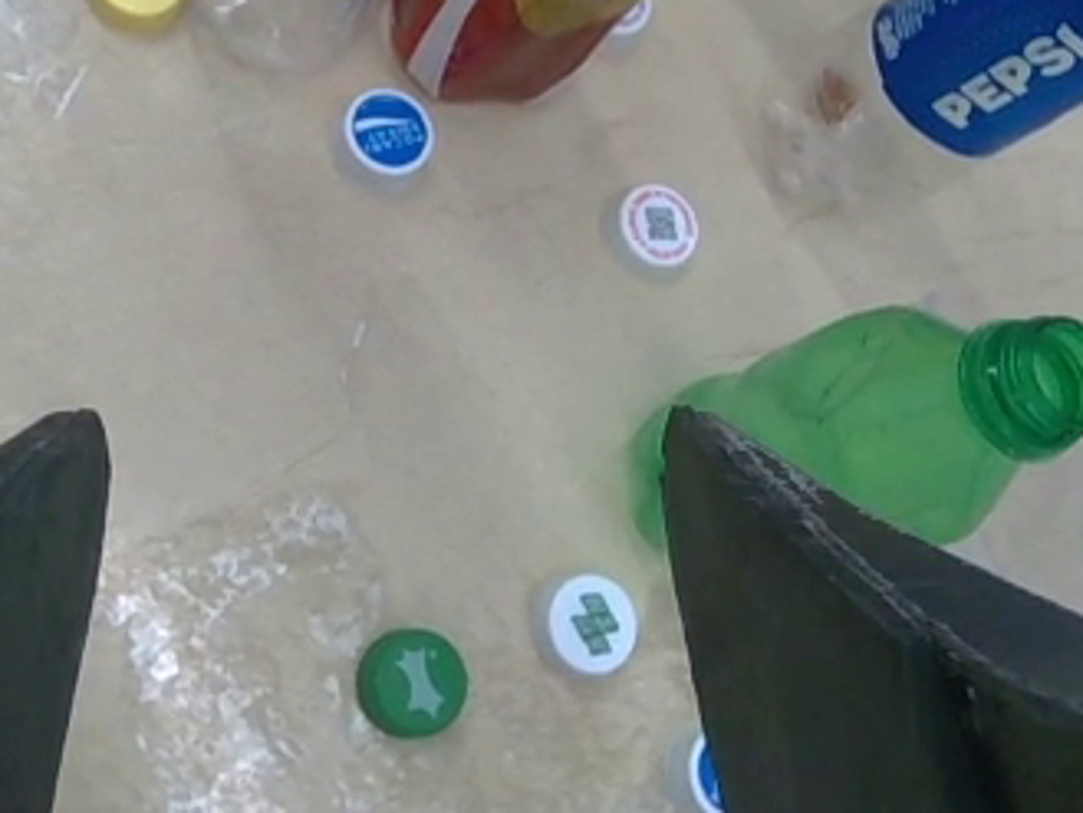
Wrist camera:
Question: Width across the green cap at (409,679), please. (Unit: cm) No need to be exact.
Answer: 3 cm.

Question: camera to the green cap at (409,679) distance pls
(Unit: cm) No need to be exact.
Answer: 36 cm.

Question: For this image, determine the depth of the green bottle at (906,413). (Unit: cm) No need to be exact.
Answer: 30 cm.

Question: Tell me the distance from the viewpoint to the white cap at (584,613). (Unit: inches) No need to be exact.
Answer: 15 in.

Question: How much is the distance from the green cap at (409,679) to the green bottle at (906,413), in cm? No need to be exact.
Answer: 15 cm.

